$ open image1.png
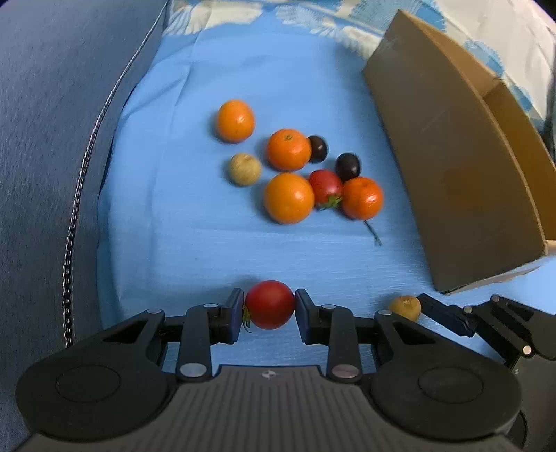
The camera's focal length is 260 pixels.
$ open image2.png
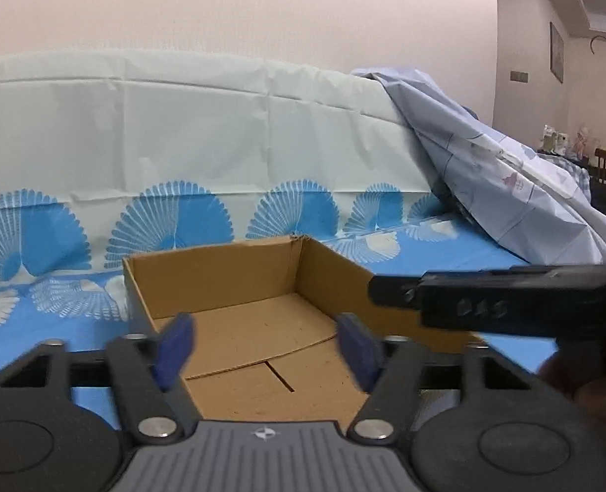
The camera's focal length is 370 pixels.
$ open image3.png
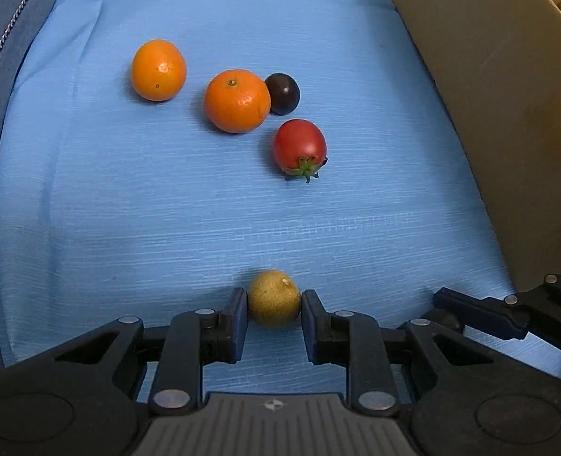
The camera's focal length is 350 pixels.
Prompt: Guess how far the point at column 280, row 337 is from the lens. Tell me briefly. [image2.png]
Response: The point at column 280, row 337 sits about 19.7 inches away.

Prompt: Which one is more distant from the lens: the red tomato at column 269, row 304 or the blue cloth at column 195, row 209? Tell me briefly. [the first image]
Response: That would be the blue cloth.

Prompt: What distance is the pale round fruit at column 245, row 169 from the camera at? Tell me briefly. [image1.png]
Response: Approximately 8.0 inches.

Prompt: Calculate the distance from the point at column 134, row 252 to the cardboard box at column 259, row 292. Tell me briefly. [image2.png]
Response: Close to 10.1 inches.

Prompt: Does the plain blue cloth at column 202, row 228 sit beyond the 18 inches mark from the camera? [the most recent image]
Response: no

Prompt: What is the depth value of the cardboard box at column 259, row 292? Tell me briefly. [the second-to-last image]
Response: Estimated at 22.5 inches.

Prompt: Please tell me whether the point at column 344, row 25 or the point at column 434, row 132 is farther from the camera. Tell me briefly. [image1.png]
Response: I'd go with the point at column 344, row 25.

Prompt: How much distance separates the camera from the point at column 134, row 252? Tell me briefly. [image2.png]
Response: Roughly 25.0 inches from the viewpoint.

